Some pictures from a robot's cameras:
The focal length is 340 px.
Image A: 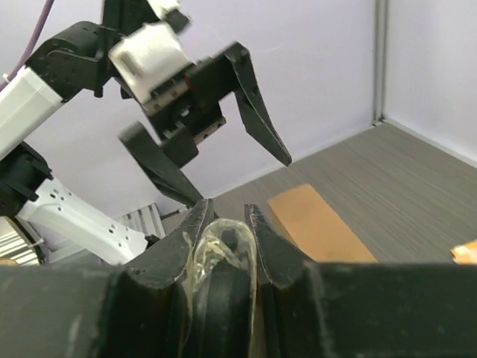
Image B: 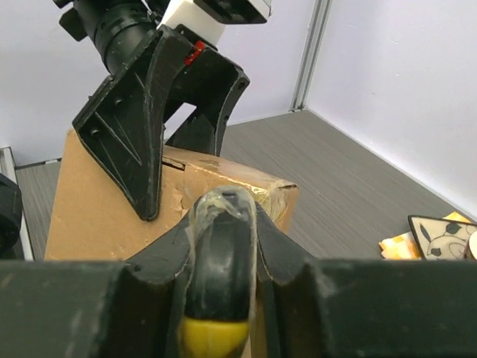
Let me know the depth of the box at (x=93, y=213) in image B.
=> roughly 25.5 centimeters
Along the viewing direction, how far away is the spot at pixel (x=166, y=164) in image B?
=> roughly 22.8 centimeters
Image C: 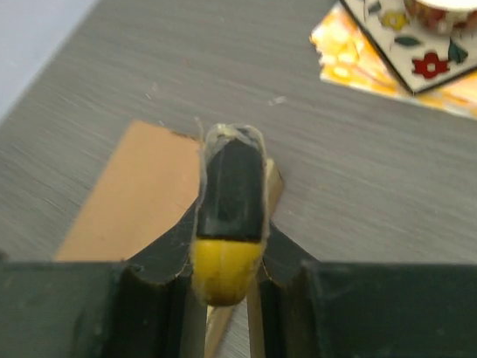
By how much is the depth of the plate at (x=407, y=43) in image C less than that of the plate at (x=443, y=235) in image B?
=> 18.0 centimeters
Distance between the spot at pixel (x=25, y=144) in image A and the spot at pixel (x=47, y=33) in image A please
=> roughly 28.2 centimeters
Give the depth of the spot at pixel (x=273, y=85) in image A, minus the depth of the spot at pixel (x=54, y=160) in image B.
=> 23.0 centimeters
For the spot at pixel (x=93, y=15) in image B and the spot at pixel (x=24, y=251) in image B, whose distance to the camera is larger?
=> the spot at pixel (x=24, y=251) in image B
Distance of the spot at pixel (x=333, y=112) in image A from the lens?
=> roughly 99.3 centimeters
